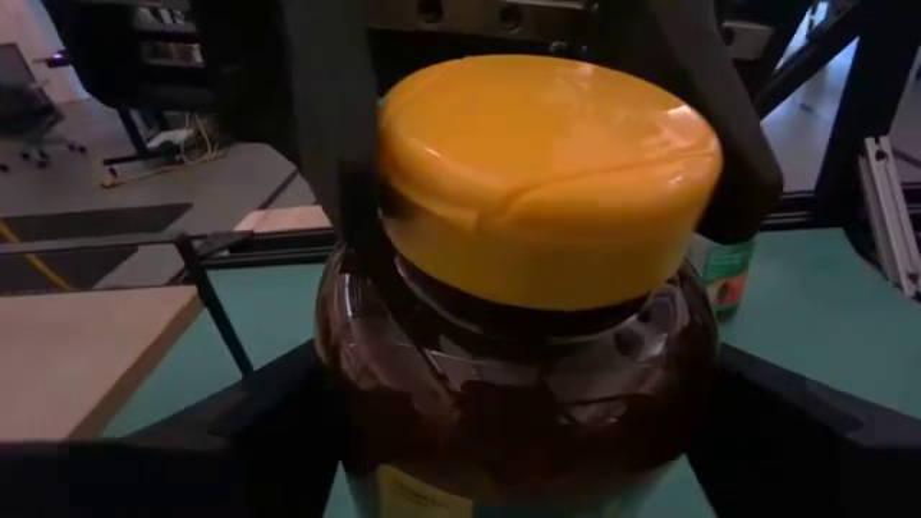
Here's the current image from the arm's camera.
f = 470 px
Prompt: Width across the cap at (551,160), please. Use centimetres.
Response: ~3.6 cm

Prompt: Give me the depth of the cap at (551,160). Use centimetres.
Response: ~4.8 cm

